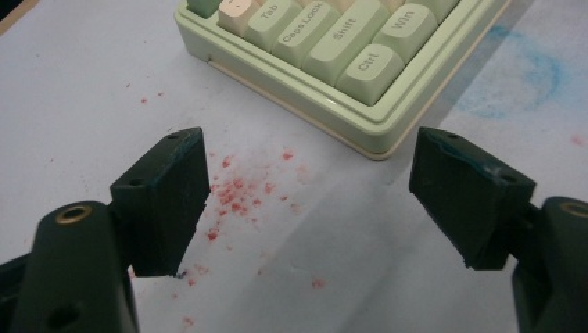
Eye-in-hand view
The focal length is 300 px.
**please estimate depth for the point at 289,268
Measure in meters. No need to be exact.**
approx. 0.12 meters

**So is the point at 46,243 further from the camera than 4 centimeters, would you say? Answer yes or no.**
yes

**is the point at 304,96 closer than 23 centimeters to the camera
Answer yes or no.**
yes

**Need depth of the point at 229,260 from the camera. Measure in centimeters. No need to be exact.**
approx. 13 centimeters

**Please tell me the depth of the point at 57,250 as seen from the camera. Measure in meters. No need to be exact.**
approx. 0.06 meters

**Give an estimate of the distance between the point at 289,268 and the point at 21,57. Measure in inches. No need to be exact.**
approx. 12 inches

